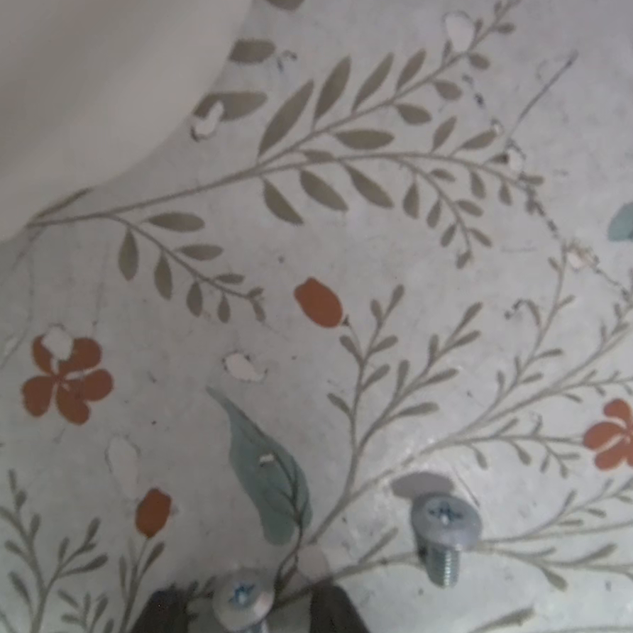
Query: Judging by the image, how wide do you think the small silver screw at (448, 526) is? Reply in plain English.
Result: That'd be about 12 millimetres.
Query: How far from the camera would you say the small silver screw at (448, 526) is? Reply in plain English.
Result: Approximately 91 millimetres.
